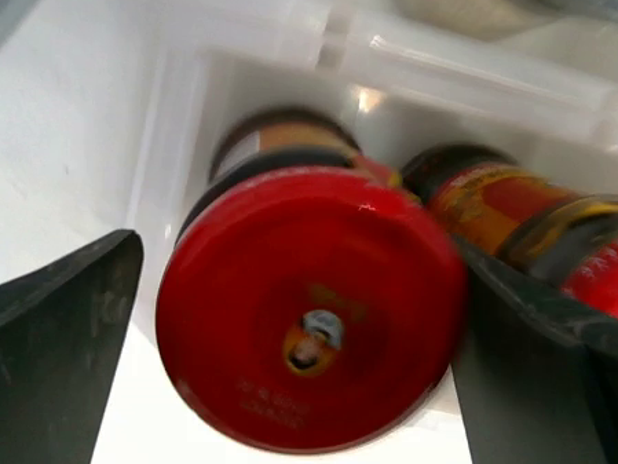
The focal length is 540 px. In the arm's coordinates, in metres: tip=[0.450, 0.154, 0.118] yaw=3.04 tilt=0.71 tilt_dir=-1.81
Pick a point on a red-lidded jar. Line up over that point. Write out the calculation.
Red-lidded jar: at (311, 298)
Going straight down, the gripper lands at: (284, 243)
Gap right in the image ≈ 0.003 m
Gap up in the image ≈ 0.000 m
Image right, in the arm's axes = (cos(yaw), sin(yaw)) = (cos(3.04), sin(3.04)) = (-0.995, 0.101)
Image up, in the arm's axes = (-sin(yaw), cos(yaw)) = (-0.101, -0.995)
Move = gap right × image right + gap up × image up = 0.003 × (-0.995, 0.101) + 0.000 × (-0.101, -0.995) = (-0.003, 0.000) m
Goal = tip + move = (0.450, 0.154) + (-0.003, 0.000) = (0.447, 0.154) m
Length of the move = √((-0.003)² + 0.000²) = 0.003 m
Lined up before moving (within 0.02 m)? 0.003 < 0.02, so yes
